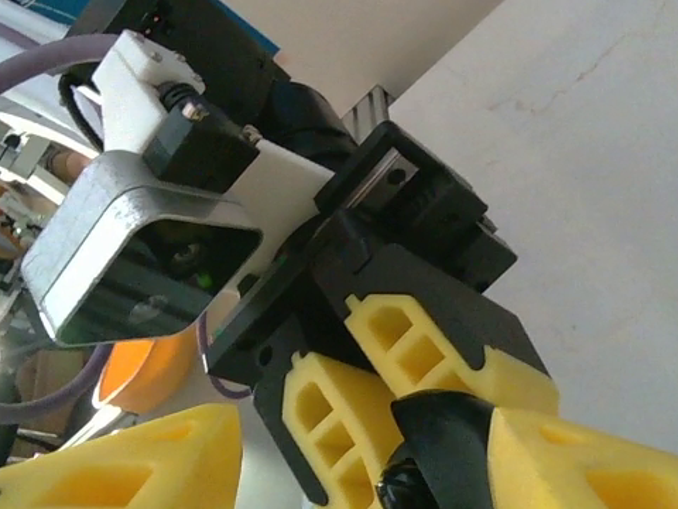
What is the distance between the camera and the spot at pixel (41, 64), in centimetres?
15.1 centimetres
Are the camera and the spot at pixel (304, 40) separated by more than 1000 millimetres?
No
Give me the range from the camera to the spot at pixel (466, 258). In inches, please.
7.1 inches
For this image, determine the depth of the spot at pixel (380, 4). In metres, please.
0.638 metres
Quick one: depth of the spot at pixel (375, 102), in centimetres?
69.3 centimetres
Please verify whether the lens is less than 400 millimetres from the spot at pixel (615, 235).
Yes
